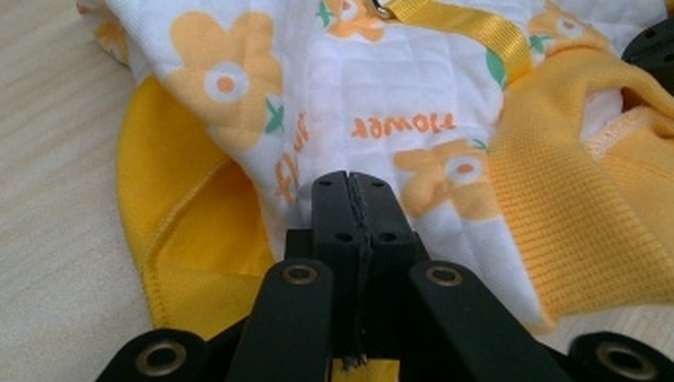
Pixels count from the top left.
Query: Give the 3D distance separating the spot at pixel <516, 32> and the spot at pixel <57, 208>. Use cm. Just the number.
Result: 14
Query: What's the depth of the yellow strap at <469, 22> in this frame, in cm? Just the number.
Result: 13
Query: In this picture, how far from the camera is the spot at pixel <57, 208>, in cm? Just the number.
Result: 11
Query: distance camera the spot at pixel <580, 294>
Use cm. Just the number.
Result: 9
